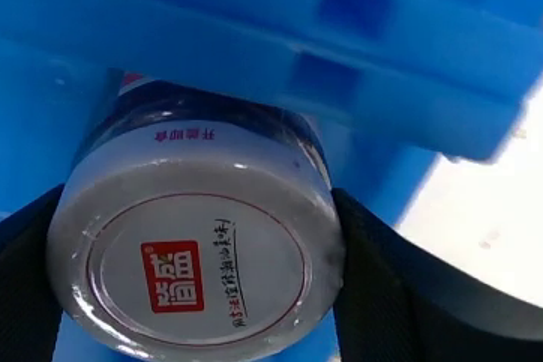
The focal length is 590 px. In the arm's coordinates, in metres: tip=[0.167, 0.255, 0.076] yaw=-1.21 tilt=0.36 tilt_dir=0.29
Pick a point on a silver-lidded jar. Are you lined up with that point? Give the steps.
Silver-lidded jar: at (194, 244)
Going straight down, the gripper lands at: (201, 202)
Offset right in the picture ≈ -0.001 m
Offset up in the picture ≈ 0.015 m (measured in the arm's xy plane; from this camera angle, the point appears below the landing spot)
Picture right, in the arm's axes = (cos(yaw), sin(yaw)) = (cos(-1.21), sin(-1.21)) = (0.353, -0.936)
Picture up, in the arm's axes = (-sin(yaw), cos(yaw)) = (0.936, 0.353)
Move = offset right × picture right + offset up × picture up = -0.001 × (0.353, -0.936) + 0.015 × (0.936, 0.353) = (0.014, 0.006) m
New position = tip + move = (0.167, 0.255) + (0.014, 0.006) = (0.181, 0.261) m
Length of the move = √(0.014² + 0.006²) = 0.015 m
Lined up (within 0.02 m)? 0.015 < 0.02, so yes
